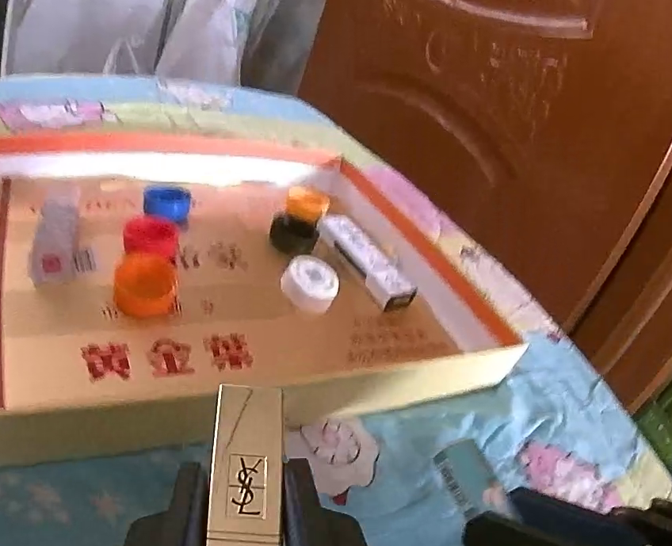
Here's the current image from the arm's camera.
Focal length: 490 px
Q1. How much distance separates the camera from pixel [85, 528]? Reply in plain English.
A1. The depth of pixel [85, 528] is 12.5 centimetres.

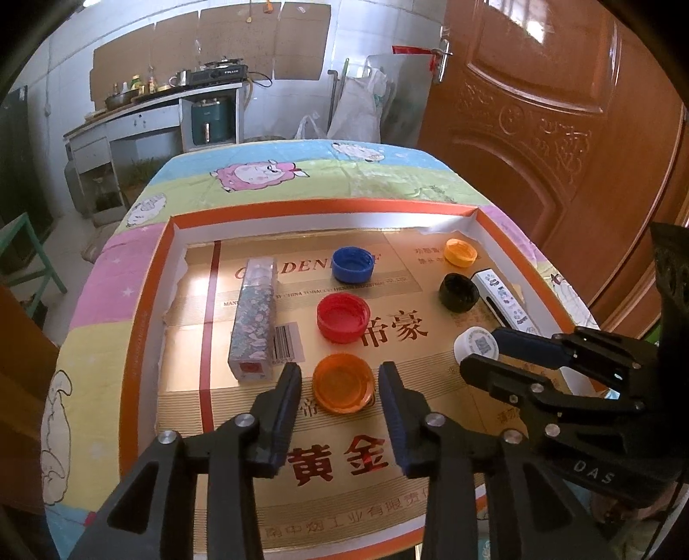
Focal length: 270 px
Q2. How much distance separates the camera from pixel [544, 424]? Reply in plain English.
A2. The depth of pixel [544, 424] is 7.5 centimetres.

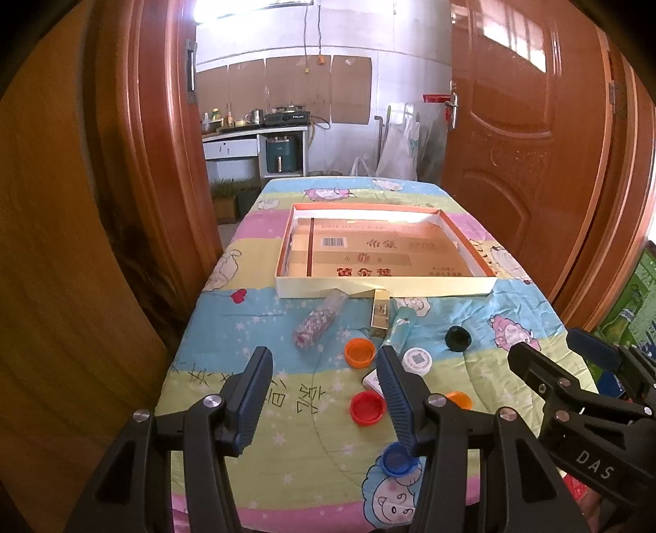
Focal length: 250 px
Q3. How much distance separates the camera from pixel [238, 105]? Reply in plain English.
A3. The depth of pixel [238, 105] is 168.4 centimetres.

